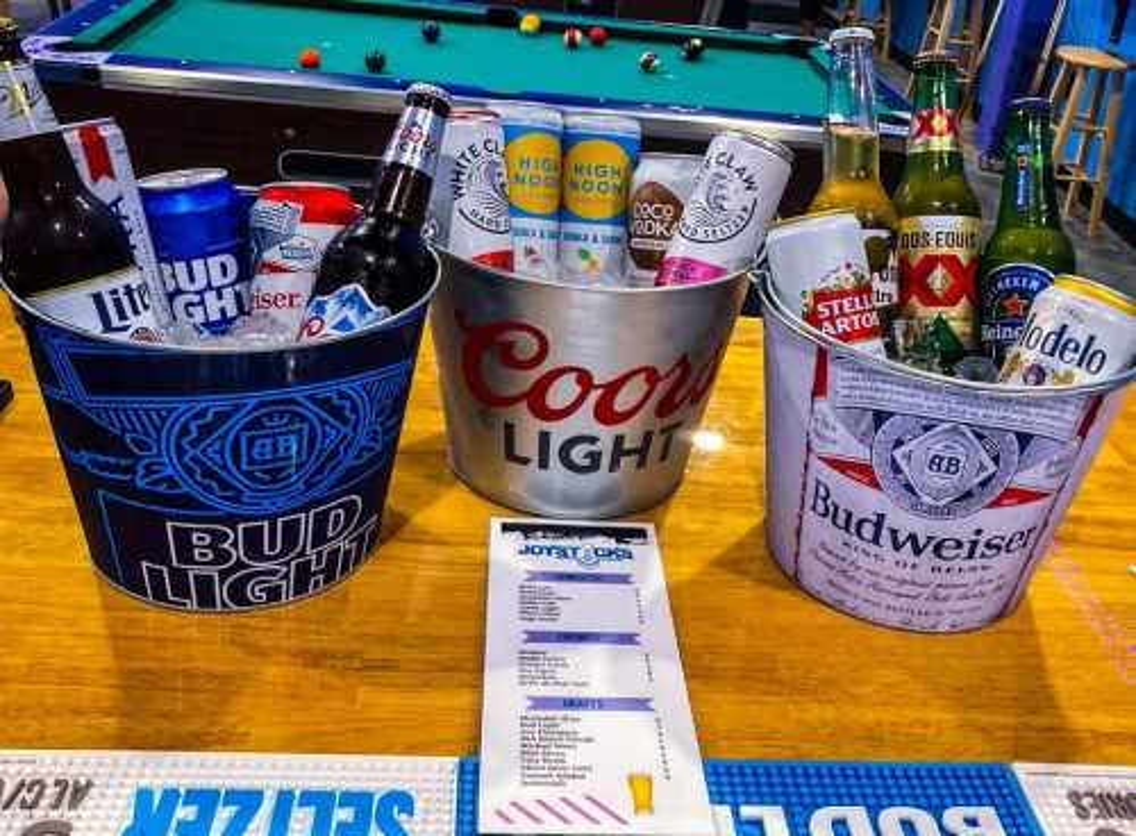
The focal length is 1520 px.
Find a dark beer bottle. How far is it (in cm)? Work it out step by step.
Pixel: (937, 228)
Edges: (934, 53), (937, 369)
Size in the image = √((937 - 934)² + (369 - 53)²) = 316 px
Actual size ≈ 18.5 cm
Distance from the camera = focal length × actual size / size in the image = 1520 × 18.5 / 316 = 89.0 cm
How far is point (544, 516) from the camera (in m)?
0.946
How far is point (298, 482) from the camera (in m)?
0.799
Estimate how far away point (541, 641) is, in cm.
84.1
